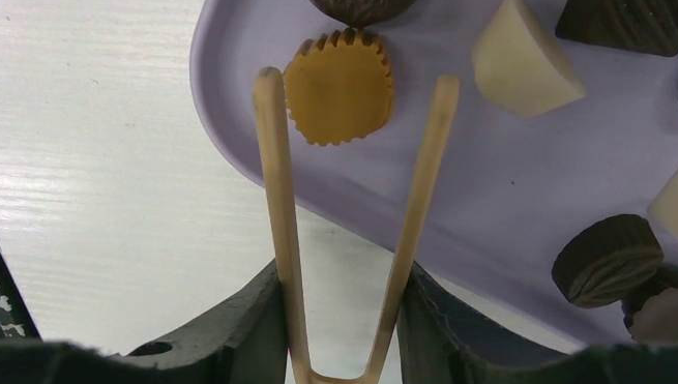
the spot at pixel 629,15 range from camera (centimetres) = 10.3
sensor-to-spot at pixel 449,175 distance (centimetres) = 14.6
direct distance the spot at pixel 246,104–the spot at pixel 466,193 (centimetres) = 7.6
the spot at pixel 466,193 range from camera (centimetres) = 14.8
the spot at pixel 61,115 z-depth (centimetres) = 14.8
